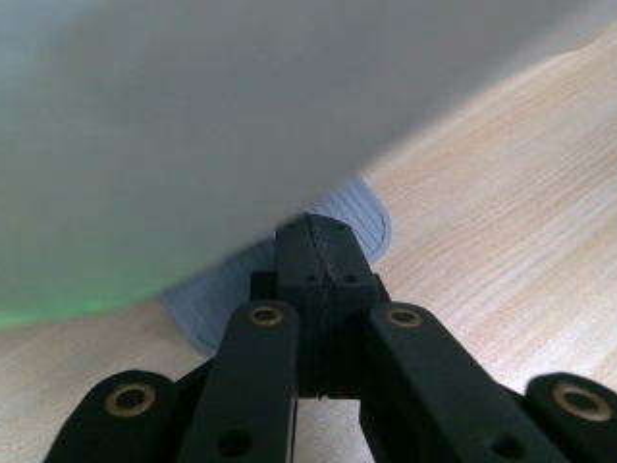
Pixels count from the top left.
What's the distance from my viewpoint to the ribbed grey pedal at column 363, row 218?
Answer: Approximately 13.1 cm.
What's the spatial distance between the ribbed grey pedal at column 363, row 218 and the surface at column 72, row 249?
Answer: Approximately 8.5 cm.
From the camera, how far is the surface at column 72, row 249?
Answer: Approximately 11.2 cm.
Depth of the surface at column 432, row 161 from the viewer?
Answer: Approximately 15.6 cm.
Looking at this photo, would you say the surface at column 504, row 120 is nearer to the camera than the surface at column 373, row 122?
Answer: Nope.
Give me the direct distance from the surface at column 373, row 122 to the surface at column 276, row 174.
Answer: Approximately 4.0 cm.
